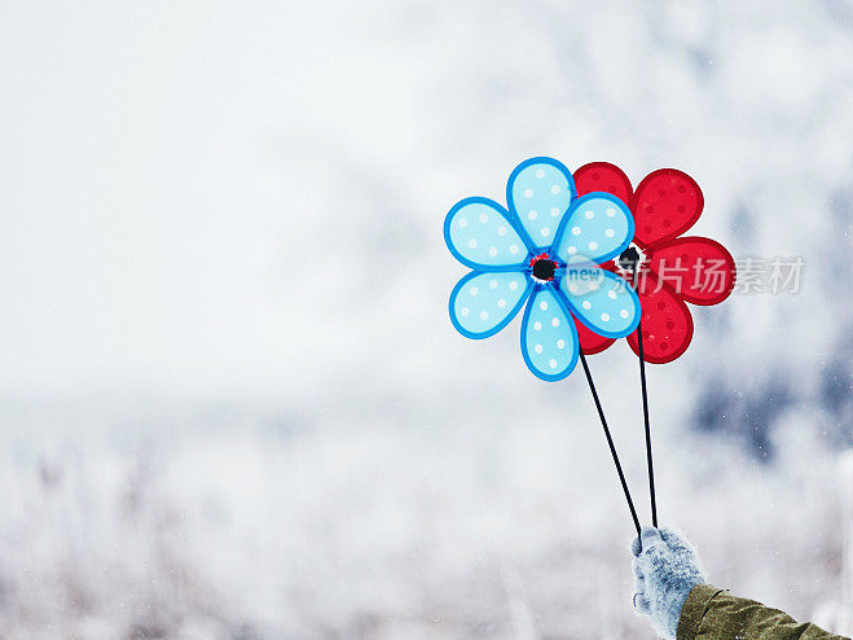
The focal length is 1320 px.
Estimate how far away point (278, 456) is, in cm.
153.4
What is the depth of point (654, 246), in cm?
125.7
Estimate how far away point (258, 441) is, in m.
1.531
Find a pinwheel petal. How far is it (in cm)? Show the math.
Position in the image: (540, 198)
Endpoints: (535, 253), (542, 157)
Apparent size = √((542 - 535)² + (253 - 157)²) = 96 px
Actual size ≈ 8.9 cm
Distance = focal length · actual size / apparent size = 1320 · 8.9 / 96 = 122.4 cm
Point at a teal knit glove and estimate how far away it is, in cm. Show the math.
Position in the image: (664, 577)
Endpoints: (663, 529), (665, 639)
Apparent size = √((665 - 663)² + (639 - 529)²) = 110 px
Actual size ≈ 9.7 cm
Distance = focal length · actual size / apparent size = 1320 · 9.7 / 110 = 116.4 cm
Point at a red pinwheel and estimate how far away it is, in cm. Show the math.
Position in the image: (662, 259)
Endpoints: (649, 174), (675, 358)
Apparent size = √((675 - 649)² + (358 - 174)²) = 186 px
Actual size ≈ 17.6 cm
Distance = focal length · actual size / apparent size = 1320 · 17.6 / 186 = 124.9 cm
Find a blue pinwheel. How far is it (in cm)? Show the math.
Position in the image: (541, 266)
Endpoints: (510, 178), (575, 364)
Apparent size = √((575 - 510)² + (364 - 178)²) = 197 px
Actual size ≈ 18.2 cm
Distance = focal length · actual size / apparent size = 1320 · 18.2 / 197 = 121.9 cm
